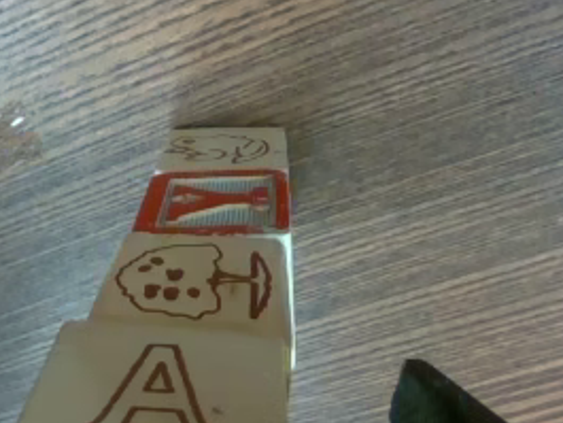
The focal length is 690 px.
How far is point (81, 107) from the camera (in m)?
0.183
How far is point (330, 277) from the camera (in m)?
0.194
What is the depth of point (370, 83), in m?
0.173
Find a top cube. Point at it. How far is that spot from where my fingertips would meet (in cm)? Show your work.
Where the fingertips would meet: pixel (187, 392), depth ≈ 9.5 cm
Top cube: pixel (207, 149), depth ≈ 16.5 cm
Ahead = object depth - fingertip depth = 16.5 - 9.5 = 7.0 cm
Right of the fingertips ≈ 0.5 cm
Down from the fingertips ≈ -3.2 cm
Total distance = √(ahead² + right² + down²) = √(7.0² + 0.5² + (-3.2)²) = 7.7 cm
